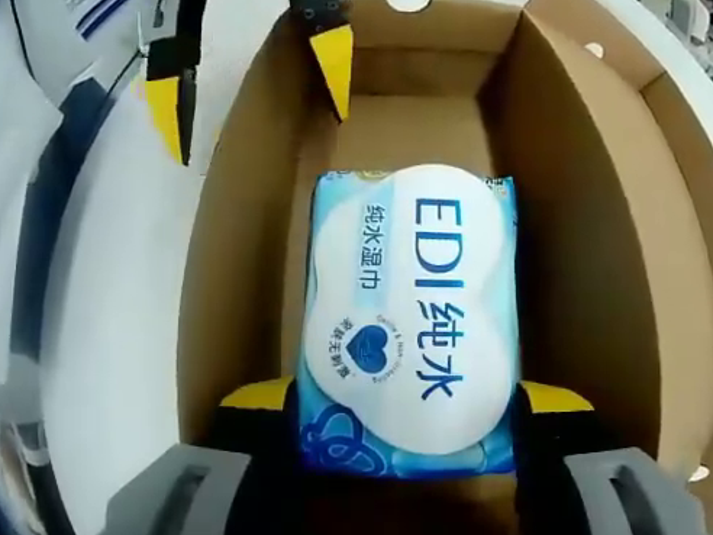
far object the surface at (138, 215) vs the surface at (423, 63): The surface at (138, 215)
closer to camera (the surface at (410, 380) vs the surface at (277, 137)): The surface at (410, 380)
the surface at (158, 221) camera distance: 203 millimetres
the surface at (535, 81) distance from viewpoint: 126 millimetres
